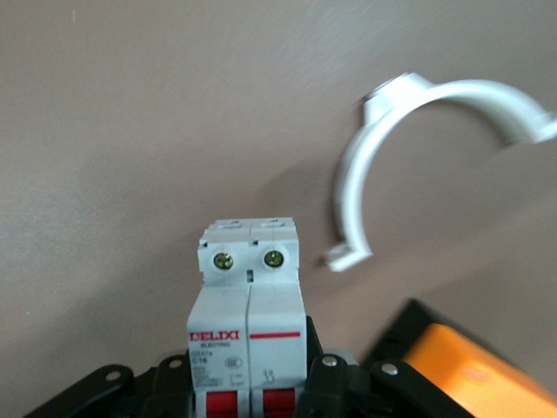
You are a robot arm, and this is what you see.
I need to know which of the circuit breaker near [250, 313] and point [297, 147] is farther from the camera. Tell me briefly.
The more distant is point [297, 147].

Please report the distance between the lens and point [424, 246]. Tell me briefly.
About 21 centimetres from the camera.

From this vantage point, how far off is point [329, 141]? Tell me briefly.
About 19 centimetres from the camera.

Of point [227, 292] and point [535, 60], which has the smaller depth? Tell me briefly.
Point [227, 292] is nearer the lens.

